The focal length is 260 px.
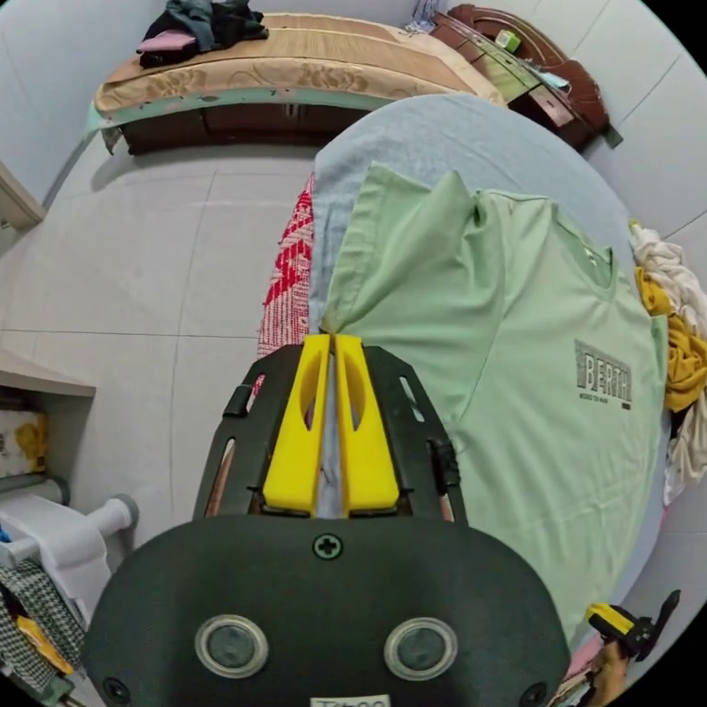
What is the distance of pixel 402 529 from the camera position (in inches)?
2.03

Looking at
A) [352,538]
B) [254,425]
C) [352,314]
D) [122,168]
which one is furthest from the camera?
[122,168]

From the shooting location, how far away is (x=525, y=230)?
257 millimetres

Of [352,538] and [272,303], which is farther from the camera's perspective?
[272,303]

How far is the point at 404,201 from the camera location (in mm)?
213

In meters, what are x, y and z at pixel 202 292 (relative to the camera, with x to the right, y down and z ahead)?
(-0.603, -0.243, 0.922)

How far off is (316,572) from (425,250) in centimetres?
21.0

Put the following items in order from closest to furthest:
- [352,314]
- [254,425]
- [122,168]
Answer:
[254,425], [352,314], [122,168]

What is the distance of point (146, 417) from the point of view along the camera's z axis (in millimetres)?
782

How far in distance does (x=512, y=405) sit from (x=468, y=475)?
71 mm

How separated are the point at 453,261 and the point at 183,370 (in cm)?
97.9

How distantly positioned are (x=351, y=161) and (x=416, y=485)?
26.7 centimetres

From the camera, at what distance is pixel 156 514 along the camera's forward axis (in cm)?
72.2

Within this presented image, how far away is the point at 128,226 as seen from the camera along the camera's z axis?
877 millimetres

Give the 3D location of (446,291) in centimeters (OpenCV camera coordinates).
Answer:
(7.3, -4.7, 19.4)

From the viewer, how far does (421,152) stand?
0.249 metres

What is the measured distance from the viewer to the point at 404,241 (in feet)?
0.625

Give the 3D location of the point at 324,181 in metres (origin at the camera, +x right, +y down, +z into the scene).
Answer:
(-0.023, -0.154, 0.204)

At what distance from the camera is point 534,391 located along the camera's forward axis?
0.213 metres

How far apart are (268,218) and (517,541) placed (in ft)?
4.230

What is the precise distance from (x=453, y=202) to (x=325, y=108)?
134.1 cm

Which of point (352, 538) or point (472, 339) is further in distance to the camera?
point (472, 339)

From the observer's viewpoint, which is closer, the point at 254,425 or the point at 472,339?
the point at 254,425
